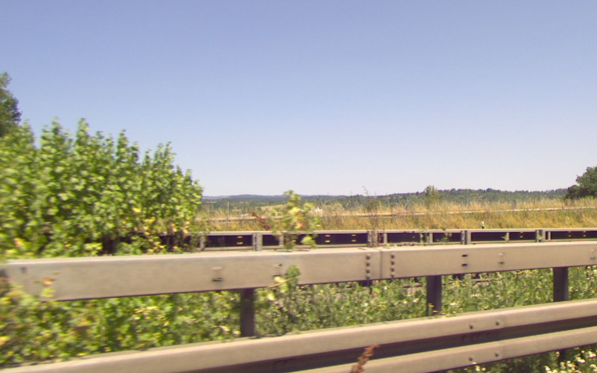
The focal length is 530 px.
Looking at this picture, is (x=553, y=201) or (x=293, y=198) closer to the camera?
(x=293, y=198)

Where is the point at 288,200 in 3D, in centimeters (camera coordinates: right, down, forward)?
(-5, 8, 303)

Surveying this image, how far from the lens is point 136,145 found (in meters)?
4.92

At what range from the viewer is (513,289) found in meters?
3.99

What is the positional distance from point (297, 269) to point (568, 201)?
4116 centimetres

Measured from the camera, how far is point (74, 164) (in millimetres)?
4500

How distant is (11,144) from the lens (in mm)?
4310

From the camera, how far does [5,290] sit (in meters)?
2.39

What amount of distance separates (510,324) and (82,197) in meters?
3.46

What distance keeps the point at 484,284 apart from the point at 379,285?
1241 mm

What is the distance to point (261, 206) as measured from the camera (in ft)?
9.83

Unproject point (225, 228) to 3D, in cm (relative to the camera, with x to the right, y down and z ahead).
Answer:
(-70, 40, 533)

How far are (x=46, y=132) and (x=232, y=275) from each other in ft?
8.43

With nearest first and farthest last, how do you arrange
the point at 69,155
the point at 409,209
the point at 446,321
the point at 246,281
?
the point at 246,281 → the point at 446,321 → the point at 69,155 → the point at 409,209

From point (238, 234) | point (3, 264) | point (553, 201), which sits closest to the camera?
point (3, 264)

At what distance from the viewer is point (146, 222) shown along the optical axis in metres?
4.86

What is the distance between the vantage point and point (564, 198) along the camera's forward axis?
39.4 m

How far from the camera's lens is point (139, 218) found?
4819 millimetres

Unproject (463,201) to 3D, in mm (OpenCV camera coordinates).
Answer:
(10676, 906, 33215)

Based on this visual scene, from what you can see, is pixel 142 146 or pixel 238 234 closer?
pixel 142 146

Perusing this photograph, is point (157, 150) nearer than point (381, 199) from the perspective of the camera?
Yes

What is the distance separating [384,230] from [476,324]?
26050mm

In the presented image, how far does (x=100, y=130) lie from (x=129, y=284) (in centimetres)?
227
